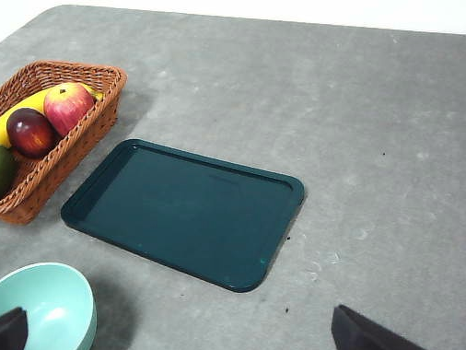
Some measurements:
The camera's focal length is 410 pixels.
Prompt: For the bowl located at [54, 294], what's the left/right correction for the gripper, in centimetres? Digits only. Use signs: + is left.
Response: +12.8

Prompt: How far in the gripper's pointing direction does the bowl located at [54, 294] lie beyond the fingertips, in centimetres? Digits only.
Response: 26.5

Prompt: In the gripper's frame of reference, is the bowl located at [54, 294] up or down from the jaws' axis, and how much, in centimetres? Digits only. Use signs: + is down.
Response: +15.3

